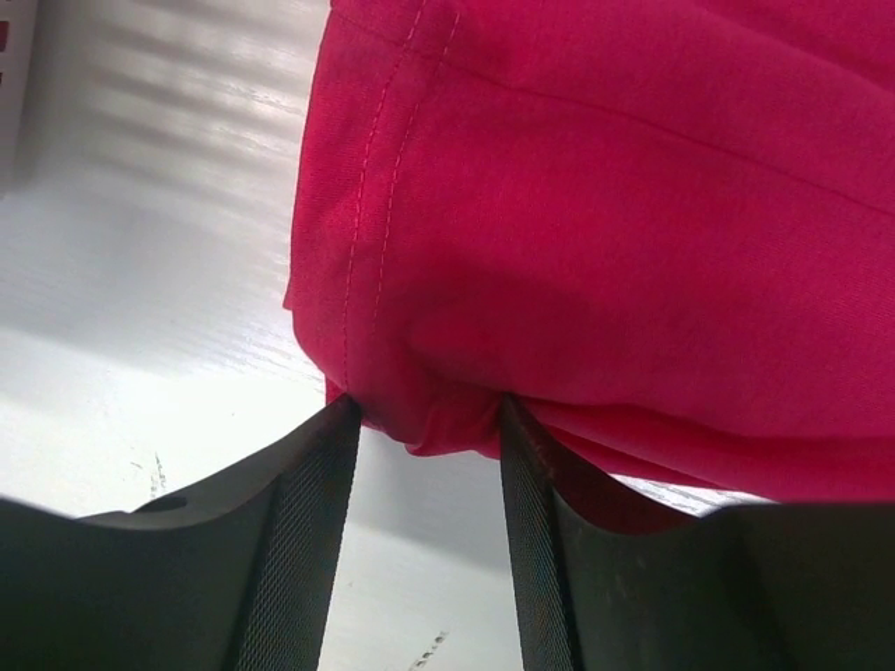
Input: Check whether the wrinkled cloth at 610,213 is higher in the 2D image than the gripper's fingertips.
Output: yes
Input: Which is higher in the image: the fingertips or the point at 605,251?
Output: the point at 605,251
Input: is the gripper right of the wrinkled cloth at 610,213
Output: no
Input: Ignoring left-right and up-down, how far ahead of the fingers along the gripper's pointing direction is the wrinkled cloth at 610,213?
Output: 23mm
